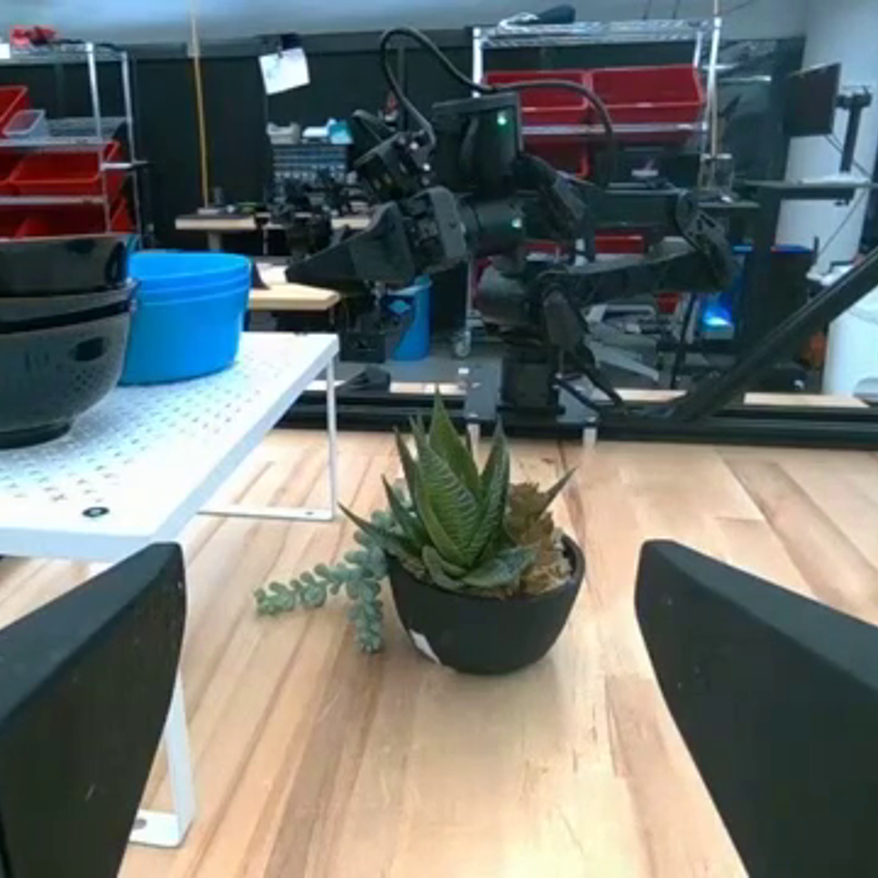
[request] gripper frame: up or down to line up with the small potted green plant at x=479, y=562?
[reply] For pointing at the small potted green plant at x=479, y=562, the required vertical shift in the gripper's frame is down.
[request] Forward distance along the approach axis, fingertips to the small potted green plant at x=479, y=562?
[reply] The small potted green plant at x=479, y=562 is 24.0 cm ahead.
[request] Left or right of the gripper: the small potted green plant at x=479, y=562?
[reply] Right, as far as I can tell.
